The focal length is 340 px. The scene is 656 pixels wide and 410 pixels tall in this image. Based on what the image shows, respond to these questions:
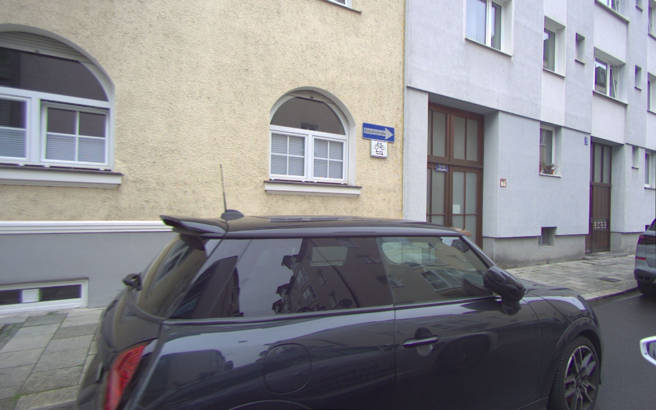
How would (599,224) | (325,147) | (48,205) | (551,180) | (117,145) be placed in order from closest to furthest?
(48,205) < (117,145) < (325,147) < (551,180) < (599,224)

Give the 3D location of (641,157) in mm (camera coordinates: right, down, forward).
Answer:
(12506, -1927, 13540)

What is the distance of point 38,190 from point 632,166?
16.9 metres

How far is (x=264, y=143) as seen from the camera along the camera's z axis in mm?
5477

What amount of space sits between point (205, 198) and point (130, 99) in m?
1.59

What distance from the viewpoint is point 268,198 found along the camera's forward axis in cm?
553

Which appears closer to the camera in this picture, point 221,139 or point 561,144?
point 221,139

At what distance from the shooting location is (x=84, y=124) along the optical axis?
8.84 m

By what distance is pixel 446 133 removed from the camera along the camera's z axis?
26.6 ft

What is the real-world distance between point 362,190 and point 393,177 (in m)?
0.79

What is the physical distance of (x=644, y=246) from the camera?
247 inches

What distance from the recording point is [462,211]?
27.8 ft

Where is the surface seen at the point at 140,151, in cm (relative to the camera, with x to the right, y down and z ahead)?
(-260, -73, 460)

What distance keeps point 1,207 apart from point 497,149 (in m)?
9.26

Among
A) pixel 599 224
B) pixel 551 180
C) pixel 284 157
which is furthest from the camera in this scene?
pixel 599 224

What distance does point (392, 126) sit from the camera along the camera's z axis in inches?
266

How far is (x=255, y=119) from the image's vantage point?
5.38m

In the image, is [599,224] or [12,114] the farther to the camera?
[599,224]

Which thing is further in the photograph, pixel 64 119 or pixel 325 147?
pixel 64 119

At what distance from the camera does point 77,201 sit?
4.24 m

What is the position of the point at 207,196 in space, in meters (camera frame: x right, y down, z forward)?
(-1.84, -0.16, 5.04)

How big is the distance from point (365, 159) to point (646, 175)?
13839 mm

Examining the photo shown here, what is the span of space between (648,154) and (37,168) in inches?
740
